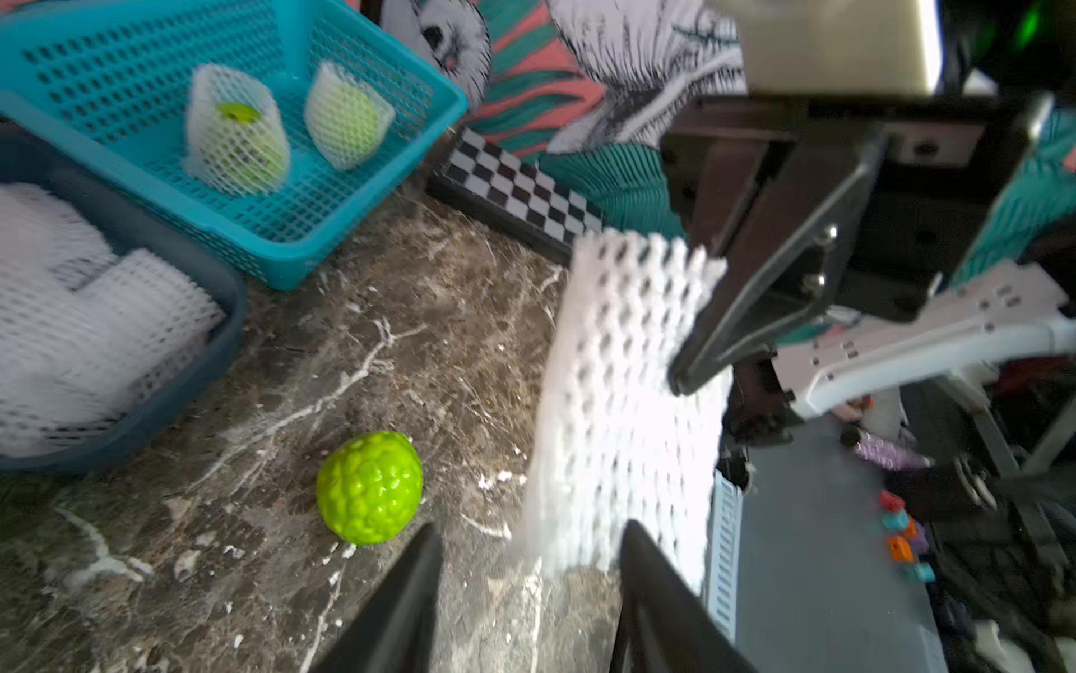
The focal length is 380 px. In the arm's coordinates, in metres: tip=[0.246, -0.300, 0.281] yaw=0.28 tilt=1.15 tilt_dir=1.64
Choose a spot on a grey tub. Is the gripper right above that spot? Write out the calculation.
Grey tub: at (192, 373)
Where the gripper would land: (382, 598)
Gap right in the image: about -0.158 m
Gap up in the image: about 0.115 m
Image right, in the arm's axes = (cos(yaw), sin(yaw)) = (cos(0.28), sin(0.28)) = (0.961, 0.276)
Image up, in the arm's axes = (-sin(yaw), cos(yaw)) = (-0.276, 0.961)
Move = gap right * image right + gap up * image up = -0.158 * (0.961, 0.276) + 0.115 * (-0.276, 0.961) = (-0.184, 0.067) m
Target = tip + move = (0.246, -0.300) + (-0.184, 0.067) = (0.062, -0.233) m
Distance to move = sqrt((-0.184)^2 + 0.067^2) = 0.196 m
Lined up (within 0.02 m)? 0.196 >= 0.02, so no
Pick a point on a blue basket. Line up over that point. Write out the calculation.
Blue basket: at (373, 192)
Where the gripper would land: (382, 598)
Gap right in the image: about -0.084 m
Gap up in the image: about 0.280 m
Image right, in the arm's axes = (cos(yaw), sin(yaw)) = (cos(0.28), sin(0.28)) = (0.961, 0.276)
Image up, in the arm's axes = (-sin(yaw), cos(yaw)) = (-0.276, 0.961)
Move = gap right * image right + gap up * image up = -0.084 * (0.961, 0.276) + 0.280 * (-0.276, 0.961) = (-0.158, 0.246) m
Target = tip + move = (0.246, -0.300) + (-0.158, 0.246) = (0.088, -0.054) m
Distance to move = sqrt((-0.158)^2 + 0.246^2) = 0.292 m
Lined up before the move (within 0.02 m)? 0.292 >= 0.02, so no
